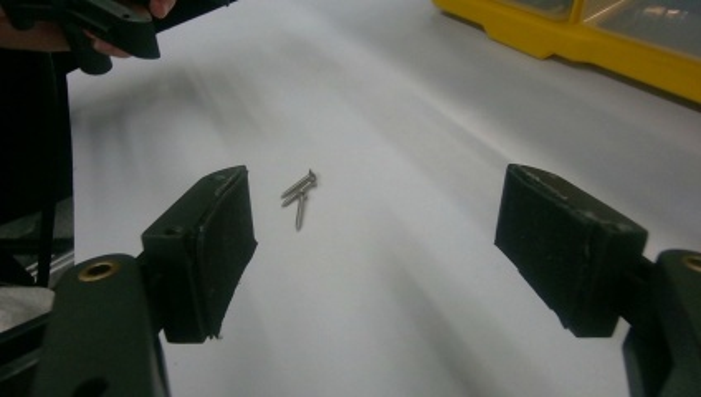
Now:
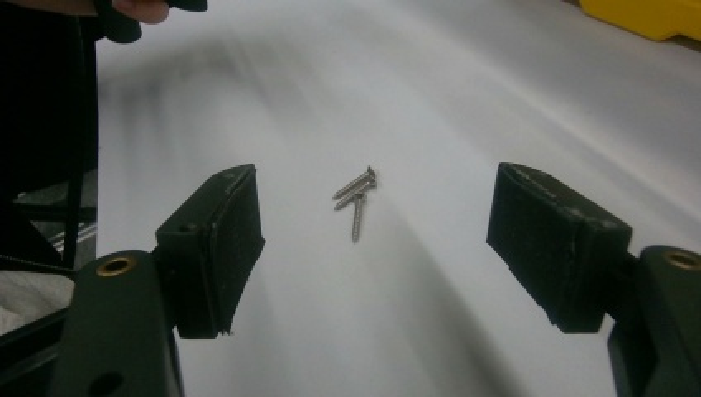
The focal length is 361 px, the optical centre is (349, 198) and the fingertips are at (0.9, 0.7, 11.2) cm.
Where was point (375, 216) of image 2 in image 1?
[317, 211]
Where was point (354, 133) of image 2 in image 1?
[298, 143]
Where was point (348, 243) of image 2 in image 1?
[292, 234]
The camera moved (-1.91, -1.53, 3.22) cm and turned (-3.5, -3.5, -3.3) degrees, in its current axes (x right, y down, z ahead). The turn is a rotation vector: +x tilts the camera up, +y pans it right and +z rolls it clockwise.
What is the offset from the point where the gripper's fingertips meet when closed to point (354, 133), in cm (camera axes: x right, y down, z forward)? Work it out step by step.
Match in image 1: (298, 143)
Lens distortion: small
Without the rotation = (298, 143) rotated by (3.5, 3.5, 3.3) degrees = (324, 118)
Parallax in x = 324 − 354 = -30 px
Pixels from centre = 324 − 349 = -25 px
Depth = (focal length × move right − pixels from centre × move ahead) / parallax = (361 × (-1.91) − (-25) × 3.22) / (-30) = (-689.51 − (-80.5)) / (-30) = -609.01 / (-30) = 20.3 cm
Right of the camera = (x − centre x) × depth / focal length = (354 − 349) × 20.3 / 361 = 0.3 cm
Down from the camera = (y − centre y) × depth / focal length = (133 − 198) × 20.3 / 361 = -3.7 cm
From the fingertips = (right, down, depth) − fingertips = (0.3, -3.7, 20.3) − (0.9, 0.7, 11.2) = (-0.6, -4.4, 9.1) cm
Is that point where the fingertips would close? no
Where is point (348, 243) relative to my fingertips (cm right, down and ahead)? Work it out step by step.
Match in image 1: (292, 234)
Lens distortion: small
Without the rotation = (292, 234) rotated by (3.5, 3.5, 3.3) degrees = (313, 209)
Parallax in x = 313 − 348 = -35 px
Pixels from centre = 313 − 349 = -36 px
Depth = (focal length × move right − pixels from centre × move ahead) / parallax = (361 × (-1.91) − (-36) × 3.22) / (-35) = (-689.51 − (-115.92)) / (-35) = -573.59 / (-35) = 16.4 cm
Right of the camera = (x − centre x) × depth / focal length = (348 − 349) × 16.4 / 361 = 0.0 cm
Down from the camera = (y − centre y) × depth / focal length = (243 − 198) × 16.4 / 361 = 2.0 cm
From the fingertips = (right, down, depth) − fingertips = (0.0, 2.0, 16.4) − (0.9, 0.7, 11.2) = (-0.9, 1.3, 5.2) cm
Is that point where the fingertips would close? no
